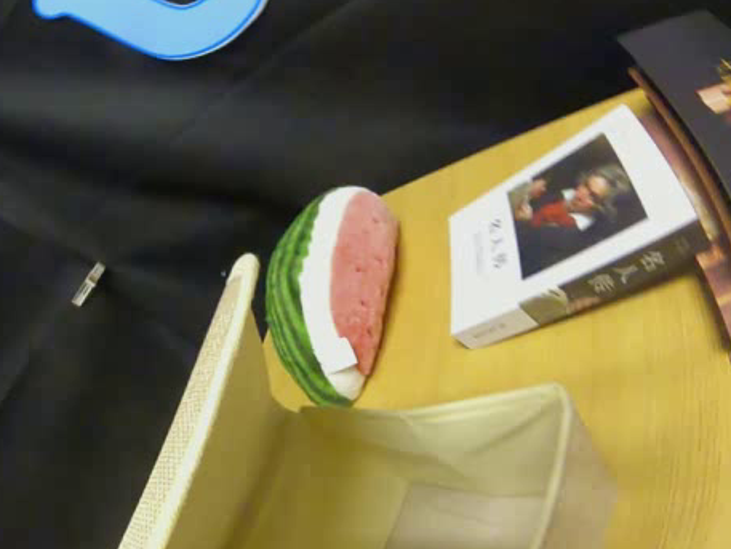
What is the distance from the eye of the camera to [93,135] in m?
0.849

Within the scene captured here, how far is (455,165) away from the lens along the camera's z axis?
753 millimetres

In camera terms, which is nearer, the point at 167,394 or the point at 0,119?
the point at 0,119

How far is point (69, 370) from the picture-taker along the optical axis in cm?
93.2

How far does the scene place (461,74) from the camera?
0.719 metres

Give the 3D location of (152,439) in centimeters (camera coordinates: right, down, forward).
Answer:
(-44.4, 40.9, 100.8)

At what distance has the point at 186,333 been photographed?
1160mm

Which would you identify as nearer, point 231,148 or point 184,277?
point 231,148

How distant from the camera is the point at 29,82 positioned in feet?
2.483

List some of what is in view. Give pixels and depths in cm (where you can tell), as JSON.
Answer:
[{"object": "cream storage box", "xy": [442, 530]}, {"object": "wooden table", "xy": [699, 464]}, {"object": "white book", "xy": [570, 223]}, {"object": "watermelon-slice toy", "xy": [339, 295], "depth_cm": 57.3}]

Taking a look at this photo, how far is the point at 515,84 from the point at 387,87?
0.199 meters

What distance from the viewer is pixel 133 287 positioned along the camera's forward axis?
1070mm

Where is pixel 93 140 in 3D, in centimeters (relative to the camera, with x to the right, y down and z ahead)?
(-47.2, -30.5, 85.6)

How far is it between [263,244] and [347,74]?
429mm

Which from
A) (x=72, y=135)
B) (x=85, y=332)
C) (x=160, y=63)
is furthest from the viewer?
(x=85, y=332)

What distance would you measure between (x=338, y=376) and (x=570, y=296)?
0.878ft

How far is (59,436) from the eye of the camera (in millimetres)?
862

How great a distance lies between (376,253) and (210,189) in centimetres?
44.4
